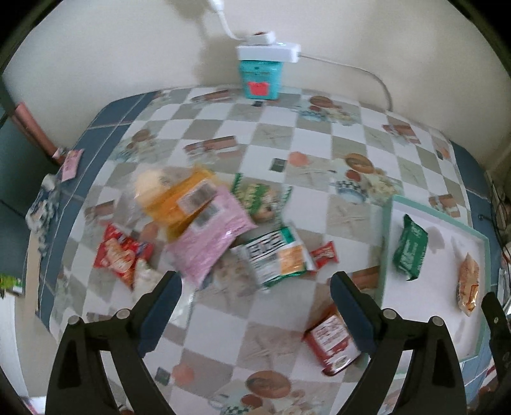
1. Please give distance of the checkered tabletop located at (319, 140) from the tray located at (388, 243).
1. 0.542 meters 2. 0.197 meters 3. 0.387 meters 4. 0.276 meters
2
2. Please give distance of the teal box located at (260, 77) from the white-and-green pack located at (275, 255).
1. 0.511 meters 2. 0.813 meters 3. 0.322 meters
3
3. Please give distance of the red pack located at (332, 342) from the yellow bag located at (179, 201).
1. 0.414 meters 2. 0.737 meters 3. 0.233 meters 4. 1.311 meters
3
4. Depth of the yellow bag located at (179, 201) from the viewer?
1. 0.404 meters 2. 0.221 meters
2
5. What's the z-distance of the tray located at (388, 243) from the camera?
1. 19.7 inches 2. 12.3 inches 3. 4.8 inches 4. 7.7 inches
4
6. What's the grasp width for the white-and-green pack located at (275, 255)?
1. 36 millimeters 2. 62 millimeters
2
